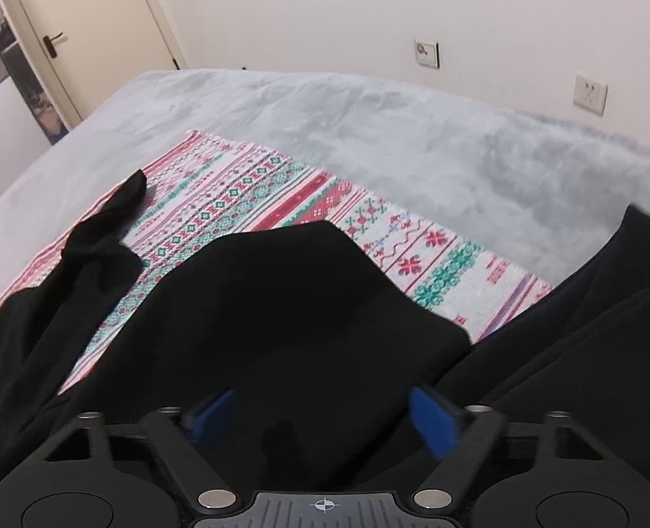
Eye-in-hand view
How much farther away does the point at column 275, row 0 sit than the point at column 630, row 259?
The range offset of the point at column 275, row 0 beyond the point at column 630, row 259 is 1104 mm.
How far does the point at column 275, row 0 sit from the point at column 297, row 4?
Straight-line distance, the point at column 297, row 4 to the point at column 275, row 0: 137 mm.
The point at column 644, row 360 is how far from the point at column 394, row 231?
The estimated distance from the point at column 644, row 360 to the point at column 394, row 231 is 182 mm.
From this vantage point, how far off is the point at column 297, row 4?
Relative to the camera, the point at column 297, row 4 sits at a depth of 1208 mm.
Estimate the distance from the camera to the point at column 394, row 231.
The picture puts the point at column 394, row 231 at a depth of 258 mm.
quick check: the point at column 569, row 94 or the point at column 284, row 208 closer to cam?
Of the two, the point at column 569, row 94 and the point at column 284, row 208, the one nearest the camera is the point at column 284, row 208.
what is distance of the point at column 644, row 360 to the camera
The depth at the point at column 644, row 360 is 114 mm.
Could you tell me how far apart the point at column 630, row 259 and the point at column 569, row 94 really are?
Measured in 3D, the distance from the point at column 630, row 259 to the point at column 569, row 94 is 845 mm.
